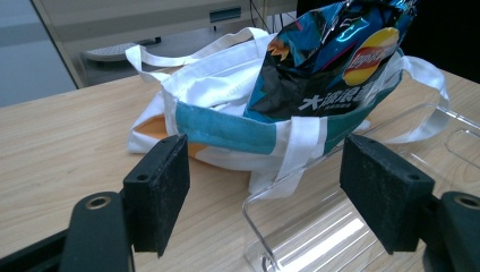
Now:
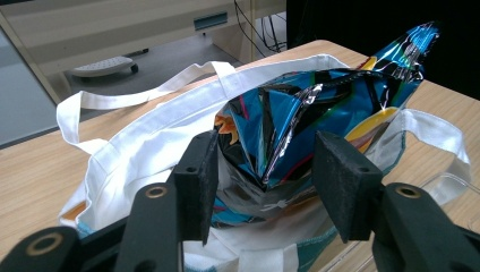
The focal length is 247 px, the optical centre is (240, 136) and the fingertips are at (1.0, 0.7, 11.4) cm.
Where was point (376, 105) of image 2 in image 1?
[384, 26]
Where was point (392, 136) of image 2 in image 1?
[392, 75]
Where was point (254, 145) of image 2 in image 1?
[307, 42]
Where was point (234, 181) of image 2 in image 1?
[282, 84]
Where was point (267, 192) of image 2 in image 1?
[310, 79]
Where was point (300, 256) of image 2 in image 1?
[328, 131]
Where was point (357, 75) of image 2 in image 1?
[372, 0]
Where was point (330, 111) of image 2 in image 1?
[356, 19]
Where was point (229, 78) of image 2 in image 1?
[262, 40]
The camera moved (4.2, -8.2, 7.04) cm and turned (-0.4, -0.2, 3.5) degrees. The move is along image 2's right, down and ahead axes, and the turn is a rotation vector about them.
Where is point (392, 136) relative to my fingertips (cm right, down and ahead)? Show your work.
In image 1: (392, 75)
Lens distortion: small
Without the rotation = (392, 75) rotated by (0.4, 0.2, -3.5) degrees = (389, 64)
Disparity in y = 64 − 136 = -72 px
Pixels from centre = 64 − 136 = -72 px
Depth = (focal length × move down − pixels from centre × move ahead) ÷ disparity = (247 × (-8.2) − (-72) × 7.04) ÷ (-72) = (-2025.4 − (-506.88)) ÷ (-72) = -1518.52 ÷ (-72) = 21.1 cm
Right of the camera = (x − centre x) × depth ÷ focal length = (392 − 240) × 21.1 ÷ 247 = 13.0 cm
Down from the camera = (y − centre y) × depth ÷ focal length = (136 − 136) × 21.1 ÷ 247 = 0.0 cm
Offset = (right, down, depth) − fingertips = (13.0, 0.0, 21.1) − (1.0, 0.7, 11.4) = (12.0, -0.7, 9.7) cm
Is that point where the fingertips would close? no
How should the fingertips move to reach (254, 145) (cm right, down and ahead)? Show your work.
In image 1: (307, 42)
Lens distortion: small
Without the rotation = (307, 42) rotated by (0.4, 0.2, -3.5) degrees = (302, 36)
Disparity in y = 36 − 145 = -109 px
Pixels from centre = 36 − 136 = -100 px
Depth = (focal length × move down − pixels from centre × move ahead) ÷ disparity = (247 × (-8.2) − (-100) × 7.04) ÷ (-109) = (-2025.4 − (-704)) ÷ (-109) = -1321.4 ÷ (-109) = 12.1 cm
Right of the camera = (x − centre x) × depth ÷ focal length = (254 − 240) × 12.1 ÷ 247 = 0.7 cm
Down from the camera = (y − centre y) × depth ÷ focal length = (145 − 136) × 12.1 ÷ 247 = 0.4 cm
Offset = (right, down, depth) − fingertips = (0.7, 0.4, 12.1) − (1.0, 0.7, 11.4) = (-0.3, -0.3, 0.7) cm
Is that point where the fingertips would close? maybe
